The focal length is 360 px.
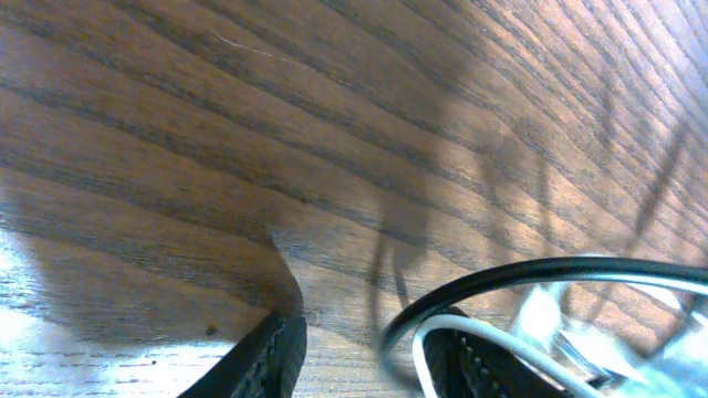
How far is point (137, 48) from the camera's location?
64mm

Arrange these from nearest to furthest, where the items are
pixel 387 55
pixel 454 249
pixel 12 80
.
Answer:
pixel 12 80, pixel 387 55, pixel 454 249

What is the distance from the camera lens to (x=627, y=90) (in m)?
0.13

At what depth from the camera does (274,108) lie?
77mm

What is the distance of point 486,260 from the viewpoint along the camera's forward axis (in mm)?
124

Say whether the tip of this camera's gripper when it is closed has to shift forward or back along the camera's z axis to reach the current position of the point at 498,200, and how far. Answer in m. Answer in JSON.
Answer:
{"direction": "forward", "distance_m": 0.022}

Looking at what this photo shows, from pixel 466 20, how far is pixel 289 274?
0.259 feet

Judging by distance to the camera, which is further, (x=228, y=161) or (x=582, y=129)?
(x=582, y=129)

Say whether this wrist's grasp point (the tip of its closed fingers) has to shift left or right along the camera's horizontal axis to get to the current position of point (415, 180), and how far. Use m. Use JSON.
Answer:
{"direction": "right", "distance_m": 0.017}

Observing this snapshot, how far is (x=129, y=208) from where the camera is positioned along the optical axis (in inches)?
2.80

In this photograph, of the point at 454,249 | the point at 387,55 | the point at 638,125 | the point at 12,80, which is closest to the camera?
the point at 12,80

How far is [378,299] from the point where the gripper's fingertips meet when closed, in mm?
16

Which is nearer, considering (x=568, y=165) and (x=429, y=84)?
(x=429, y=84)

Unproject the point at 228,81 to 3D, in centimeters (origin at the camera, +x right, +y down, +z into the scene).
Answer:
(-2.6, -2.4, 7.2)

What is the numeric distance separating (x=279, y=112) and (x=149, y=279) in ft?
0.15

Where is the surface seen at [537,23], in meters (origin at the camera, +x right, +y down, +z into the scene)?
(0.051, -0.050, 0.101)

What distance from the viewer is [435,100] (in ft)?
0.31

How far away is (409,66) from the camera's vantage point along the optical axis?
8.8 cm

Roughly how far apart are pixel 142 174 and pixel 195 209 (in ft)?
0.04

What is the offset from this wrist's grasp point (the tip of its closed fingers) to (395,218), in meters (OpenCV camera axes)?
(0.012, -0.028, 0.006)

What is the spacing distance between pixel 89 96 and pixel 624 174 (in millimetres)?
178

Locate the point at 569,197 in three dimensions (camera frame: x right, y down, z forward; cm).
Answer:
(8.0, -0.1, 13.4)

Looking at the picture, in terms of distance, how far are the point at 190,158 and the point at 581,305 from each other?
0.579ft

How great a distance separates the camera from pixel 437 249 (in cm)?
11.2

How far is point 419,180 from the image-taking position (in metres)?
0.10

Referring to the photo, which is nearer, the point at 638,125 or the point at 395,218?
the point at 395,218

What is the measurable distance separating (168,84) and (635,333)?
0.26m
